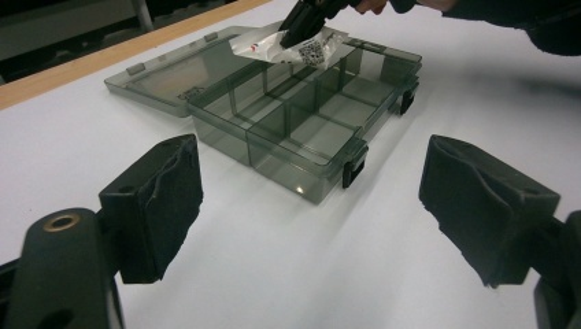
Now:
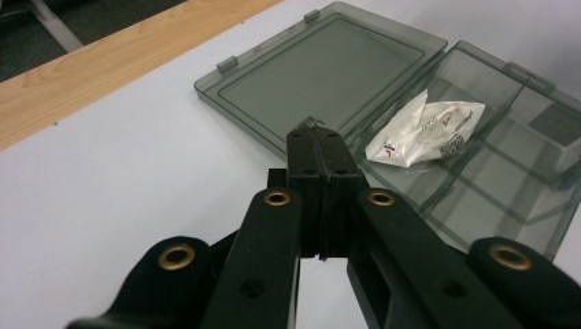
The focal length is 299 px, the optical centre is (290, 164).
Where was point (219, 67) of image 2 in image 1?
[128, 70]
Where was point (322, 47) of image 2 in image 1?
[218, 53]
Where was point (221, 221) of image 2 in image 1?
[114, 161]
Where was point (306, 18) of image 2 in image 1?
[205, 37]
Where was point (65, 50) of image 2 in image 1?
hidden
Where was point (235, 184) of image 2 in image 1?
[130, 138]
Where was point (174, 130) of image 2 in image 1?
[85, 113]
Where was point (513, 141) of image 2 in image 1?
[366, 89]
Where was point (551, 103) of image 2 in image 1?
[384, 57]
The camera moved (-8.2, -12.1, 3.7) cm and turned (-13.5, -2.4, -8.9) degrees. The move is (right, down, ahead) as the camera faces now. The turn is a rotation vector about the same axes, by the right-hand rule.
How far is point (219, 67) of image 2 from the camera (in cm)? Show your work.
Match in image 1: (128, 70)
Lens distortion: small
Corrected for the turn = (128, 70) rotated by (13.5, 2.4, 8.9) degrees = (149, -39)
Shift in y = -39 − 67 = -106 px
Pixels from centre = -39 − 164 = -203 px
Depth = (focal length × move down − pixels from centre × move ahead) / shift = (299 × (-12.1) − (-203) × 3.7) / (-106) = (-3617.9 − (-751.1)) / (-106) = -2866.8 / (-106) = 27.0 cm
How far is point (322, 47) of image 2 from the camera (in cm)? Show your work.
Match in image 1: (218, 53)
Lens distortion: small
Corrected for the turn = (218, 53) rotated by (13.5, 2.4, 8.9) degrees = (249, -46)
Shift in y = -46 − 47 = -93 px
Pixels from centre = -46 − 164 = -210 px
Depth = (focal length × move down − pixels from centre × move ahead) / shift = (299 × (-12.1) − (-210) × 3.7) / (-93) = (-3617.9 − (-777)) / (-93) = -2840.9 / (-93) = 30.5 cm
